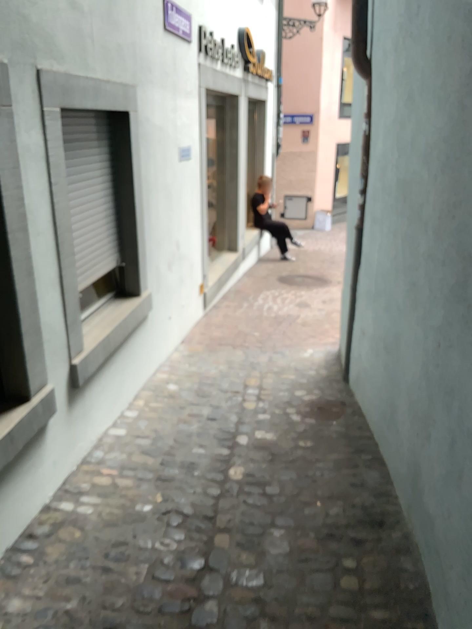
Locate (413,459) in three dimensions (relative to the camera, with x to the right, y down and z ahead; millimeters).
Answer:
(727, 620, 2154)

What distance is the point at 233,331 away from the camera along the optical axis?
491 cm

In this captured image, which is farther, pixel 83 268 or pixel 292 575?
pixel 83 268

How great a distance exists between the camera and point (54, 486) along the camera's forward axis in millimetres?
2490

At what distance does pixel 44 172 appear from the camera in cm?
223

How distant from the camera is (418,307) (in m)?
2.16

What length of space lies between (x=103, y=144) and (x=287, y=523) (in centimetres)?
230

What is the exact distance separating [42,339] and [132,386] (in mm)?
1327

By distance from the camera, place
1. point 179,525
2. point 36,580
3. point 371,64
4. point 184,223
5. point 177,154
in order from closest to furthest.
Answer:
point 36,580
point 179,525
point 371,64
point 177,154
point 184,223

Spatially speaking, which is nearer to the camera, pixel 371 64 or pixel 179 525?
pixel 179 525

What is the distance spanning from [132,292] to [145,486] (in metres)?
1.40

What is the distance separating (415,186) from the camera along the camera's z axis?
215cm

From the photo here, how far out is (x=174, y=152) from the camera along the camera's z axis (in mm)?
4305

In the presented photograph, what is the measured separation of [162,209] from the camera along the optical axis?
405 centimetres

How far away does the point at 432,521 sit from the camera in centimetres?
184

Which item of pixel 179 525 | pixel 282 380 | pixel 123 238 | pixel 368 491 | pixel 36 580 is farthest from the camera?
pixel 282 380

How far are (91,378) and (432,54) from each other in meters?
2.21

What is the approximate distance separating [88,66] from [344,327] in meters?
2.29

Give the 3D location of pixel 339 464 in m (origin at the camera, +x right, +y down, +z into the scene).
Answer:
(0.55, 0.82, 2.77)

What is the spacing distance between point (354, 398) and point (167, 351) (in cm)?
162

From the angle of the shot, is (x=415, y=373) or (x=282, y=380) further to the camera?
(x=282, y=380)

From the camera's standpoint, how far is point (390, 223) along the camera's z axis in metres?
2.57

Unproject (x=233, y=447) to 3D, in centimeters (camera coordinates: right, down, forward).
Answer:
(-1, 78, 296)
